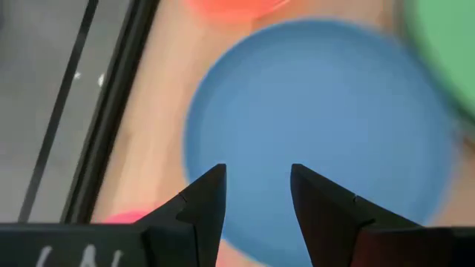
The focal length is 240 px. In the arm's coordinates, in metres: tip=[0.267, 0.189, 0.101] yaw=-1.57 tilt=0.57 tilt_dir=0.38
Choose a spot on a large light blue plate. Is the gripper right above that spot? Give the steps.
Large light blue plate: pixel (317, 97)
Spot straight below the gripper: (280, 178)
Offset right in the picture ≈ 0.035 m
Offset up in the picture ≈ 0.070 m
Picture right, in the arm's axes = (cos(yaw), sin(yaw)) = (cos(-1.57), sin(-1.57)) = (0.001, -1.000)
Picture up, in the arm's axes = (-sin(yaw), cos(yaw)) = (1.000, 0.001)
Move = offset right * picture right + offset up * picture up = 0.035 * (0.001, -1.000) + 0.070 * (1.000, 0.001) = (0.070, -0.035) m
Target = tip + move = (0.267, 0.189) + (0.070, -0.035) = (0.337, 0.154) m
Distance to move = sqrt(0.070^2 + (-0.035)^2) = 0.078 m
Lined up (within 0.02 m)? 0.078 >= 0.02, so no
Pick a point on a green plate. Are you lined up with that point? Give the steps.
Green plate: pixel (441, 18)
Spot straight below the gripper: (280, 178)
Offset right in the picture ≈ 0.125 m
Offset up in the picture ≈ 0.116 m
Picture right, in the arm's axes = (cos(yaw), sin(yaw)) = (cos(-1.57), sin(-1.57)) = (0.001, -1.000)
Picture up, in the arm's axes = (-sin(yaw), cos(yaw)) = (1.000, 0.001)
Move = offset right * picture right + offset up * picture up = 0.125 * (0.001, -1.000) + 0.116 * (1.000, 0.001) = (0.116, -0.125) m
Target = tip + move = (0.267, 0.189) + (0.116, -0.125) = (0.383, 0.064) m
Distance to move = sqrt(0.116^2 + (-0.125)^2) = 0.171 m
Lined up (within 0.02 m)? 0.171 >= 0.02, so no
